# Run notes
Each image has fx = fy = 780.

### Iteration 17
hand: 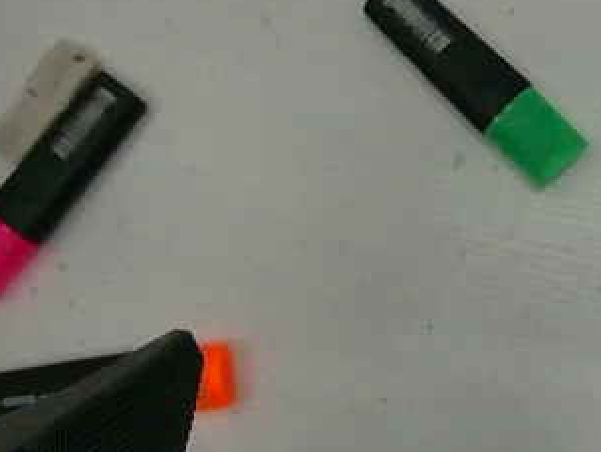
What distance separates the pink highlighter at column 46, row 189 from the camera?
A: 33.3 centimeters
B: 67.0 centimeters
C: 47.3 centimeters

A: 33.3 centimeters

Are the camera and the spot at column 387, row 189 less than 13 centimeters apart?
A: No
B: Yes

A: No

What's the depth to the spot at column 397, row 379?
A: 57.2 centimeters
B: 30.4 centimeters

B: 30.4 centimeters


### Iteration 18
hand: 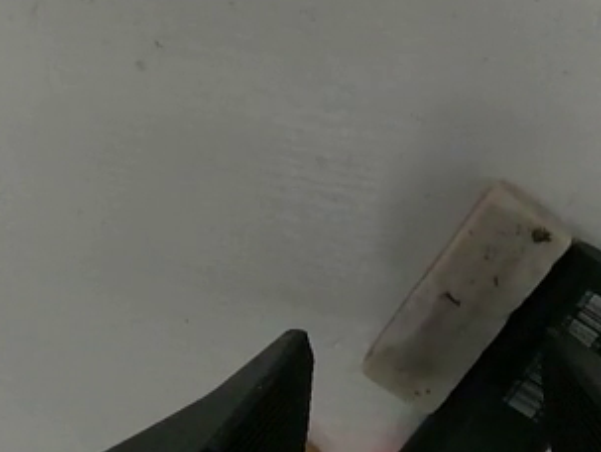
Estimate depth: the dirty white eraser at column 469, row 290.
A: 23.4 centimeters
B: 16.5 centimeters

B: 16.5 centimeters

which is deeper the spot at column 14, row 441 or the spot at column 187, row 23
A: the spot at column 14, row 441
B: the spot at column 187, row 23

A: the spot at column 14, row 441

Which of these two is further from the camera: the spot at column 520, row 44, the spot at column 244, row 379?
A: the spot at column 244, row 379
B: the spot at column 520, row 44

B: the spot at column 520, row 44

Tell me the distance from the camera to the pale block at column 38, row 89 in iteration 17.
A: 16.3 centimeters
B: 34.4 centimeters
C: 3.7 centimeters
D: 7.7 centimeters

B: 34.4 centimeters


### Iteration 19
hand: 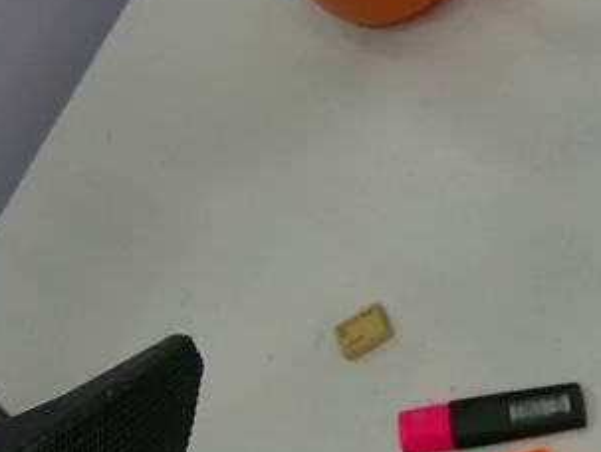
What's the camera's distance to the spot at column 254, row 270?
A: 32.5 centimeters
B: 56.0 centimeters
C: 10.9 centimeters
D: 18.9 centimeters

B: 56.0 centimeters

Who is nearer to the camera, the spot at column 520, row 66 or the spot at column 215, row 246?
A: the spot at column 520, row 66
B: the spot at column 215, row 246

A: the spot at column 520, row 66

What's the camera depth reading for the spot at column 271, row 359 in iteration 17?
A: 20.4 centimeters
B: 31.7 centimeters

B: 31.7 centimeters

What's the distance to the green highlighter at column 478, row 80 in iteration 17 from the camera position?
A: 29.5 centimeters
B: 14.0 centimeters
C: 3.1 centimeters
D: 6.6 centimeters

A: 29.5 centimeters


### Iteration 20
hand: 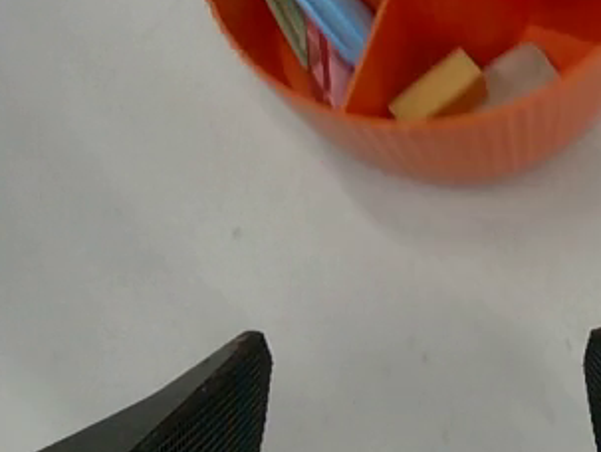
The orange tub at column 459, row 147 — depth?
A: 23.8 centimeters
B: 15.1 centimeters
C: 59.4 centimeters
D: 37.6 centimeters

A: 23.8 centimeters

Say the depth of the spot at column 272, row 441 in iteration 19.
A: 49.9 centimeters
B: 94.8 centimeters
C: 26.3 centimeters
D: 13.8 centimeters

A: 49.9 centimeters

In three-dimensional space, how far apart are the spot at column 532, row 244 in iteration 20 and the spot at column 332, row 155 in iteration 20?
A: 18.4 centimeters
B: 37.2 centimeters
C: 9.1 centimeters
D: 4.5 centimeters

C: 9.1 centimeters

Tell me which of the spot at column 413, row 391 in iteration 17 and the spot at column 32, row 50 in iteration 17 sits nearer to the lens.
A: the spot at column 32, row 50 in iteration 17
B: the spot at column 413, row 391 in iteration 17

B: the spot at column 413, row 391 in iteration 17

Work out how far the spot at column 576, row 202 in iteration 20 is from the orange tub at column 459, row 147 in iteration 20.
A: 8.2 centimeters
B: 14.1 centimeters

A: 8.2 centimeters

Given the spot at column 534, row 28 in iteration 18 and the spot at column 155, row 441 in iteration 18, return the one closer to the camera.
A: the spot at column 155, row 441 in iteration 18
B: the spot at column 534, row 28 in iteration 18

A: the spot at column 155, row 441 in iteration 18

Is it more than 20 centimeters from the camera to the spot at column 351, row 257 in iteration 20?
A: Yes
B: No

A: Yes

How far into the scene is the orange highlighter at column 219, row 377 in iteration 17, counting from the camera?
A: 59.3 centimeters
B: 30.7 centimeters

B: 30.7 centimeters

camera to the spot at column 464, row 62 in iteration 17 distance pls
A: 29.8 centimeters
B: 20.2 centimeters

A: 29.8 centimeters

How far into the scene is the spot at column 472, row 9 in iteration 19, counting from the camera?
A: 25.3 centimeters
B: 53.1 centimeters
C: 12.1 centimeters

B: 53.1 centimeters

